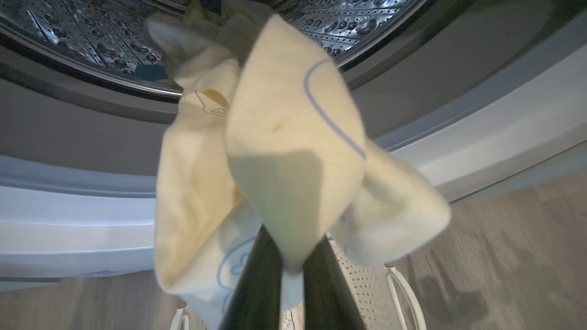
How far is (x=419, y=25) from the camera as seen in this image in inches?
5.61

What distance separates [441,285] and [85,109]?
63.1 centimetres

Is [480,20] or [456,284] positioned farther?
[456,284]

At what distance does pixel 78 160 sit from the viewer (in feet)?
0.40

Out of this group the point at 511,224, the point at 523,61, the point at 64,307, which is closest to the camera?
the point at 523,61

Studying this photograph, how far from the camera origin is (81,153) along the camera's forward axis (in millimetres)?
126

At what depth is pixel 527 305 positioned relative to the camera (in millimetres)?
461

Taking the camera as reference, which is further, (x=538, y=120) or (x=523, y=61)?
(x=538, y=120)

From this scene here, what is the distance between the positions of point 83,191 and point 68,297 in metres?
0.46

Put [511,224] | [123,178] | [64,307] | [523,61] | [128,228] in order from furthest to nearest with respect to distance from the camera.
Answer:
[511,224]
[64,307]
[128,228]
[123,178]
[523,61]

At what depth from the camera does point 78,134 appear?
131 millimetres

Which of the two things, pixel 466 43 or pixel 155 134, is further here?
pixel 155 134

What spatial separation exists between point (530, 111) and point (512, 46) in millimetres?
66

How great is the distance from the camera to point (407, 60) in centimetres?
14.3

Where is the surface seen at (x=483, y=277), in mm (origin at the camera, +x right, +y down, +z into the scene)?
(432, 260, 480)

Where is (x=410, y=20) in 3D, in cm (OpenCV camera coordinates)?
(8.2, -9.8, 15.0)

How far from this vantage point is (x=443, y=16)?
129mm

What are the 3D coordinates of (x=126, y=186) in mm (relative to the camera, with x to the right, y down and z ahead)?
(-103, 16, 137)

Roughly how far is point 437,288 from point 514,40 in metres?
0.53

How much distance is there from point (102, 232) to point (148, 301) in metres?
0.32

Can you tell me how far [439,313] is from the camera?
43.7cm

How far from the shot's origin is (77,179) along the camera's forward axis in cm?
12.0
